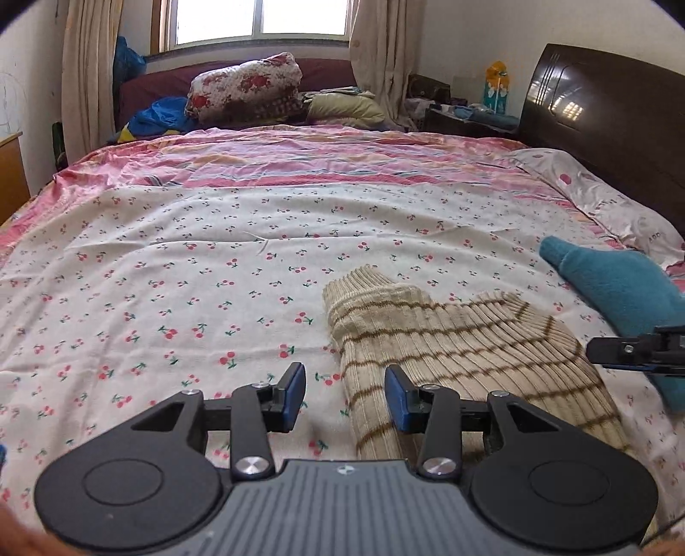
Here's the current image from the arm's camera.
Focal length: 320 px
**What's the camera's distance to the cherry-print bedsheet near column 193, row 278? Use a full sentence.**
From the lens, the cherry-print bedsheet near column 193, row 278 is about 31.4 centimeters away.

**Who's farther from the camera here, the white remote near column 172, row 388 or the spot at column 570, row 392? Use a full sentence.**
I can't tell, because I don't see any white remote.

